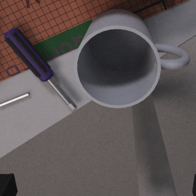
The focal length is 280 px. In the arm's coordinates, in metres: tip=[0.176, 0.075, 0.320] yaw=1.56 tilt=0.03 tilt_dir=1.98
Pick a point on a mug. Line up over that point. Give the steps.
Mug: at (121, 60)
Where the gripper would land: (114, 46)
Offset right in the image ≈ 0.008 m
Offset up in the image ≈ -0.017 m
Image right, in the arm's axes = (cos(yaw), sin(yaw)) = (cos(1.56), sin(1.56)) = (0.011, 1.000)
Image up, in the arm's axes = (-sin(yaw), cos(yaw)) = (-1.000, 0.011)
Move = offset right × image right + offset up × image up = 0.008 × (0.011, 1.000) + (-0.017) × (-1.000, 0.011) = (0.017, 0.008) m
Target = tip + move = (0.176, 0.075) + (0.017, 0.008) = (0.193, 0.083) m
Length of the move = √(0.017² + 0.008²) = 0.019 m
Lined up to begin with (within 0.02 m)? 0.019 < 0.02, so yes
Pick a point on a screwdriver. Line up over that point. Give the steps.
Screwdriver: at (35, 62)
Where the gripper would land: (114, 46)
Offset right in the image ≈ -0.095 m
Offset up in the image ≈ -0.015 m
Image right, in the arm's axes = (cos(yaw), sin(yaw)) = (cos(1.56), sin(1.56)) = (0.011, 1.000)
Image up, in the arm's axes = (-sin(yaw), cos(yaw)) = (-1.000, 0.011)
Move = offset right × image right + offset up × image up = -0.095 × (0.011, 1.000) + (-0.015) × (-1.000, 0.011) = (0.014, -0.095) m
Target = tip + move = (0.176, 0.075) + (0.014, -0.095) = (0.190, -0.020) m
Length of the move = √(0.014² + (-0.095)²) = 0.096 m
Lined up to begin with (within 0.02 m)? 0.096 ≥ 0.02, so no
